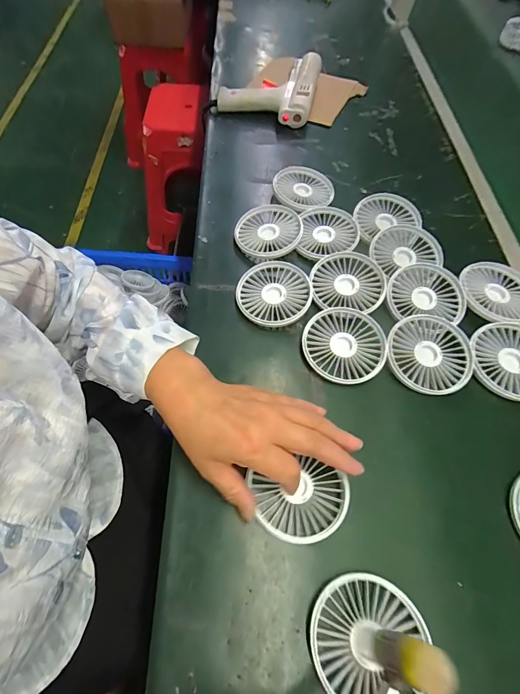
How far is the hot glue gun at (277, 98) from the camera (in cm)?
61.2
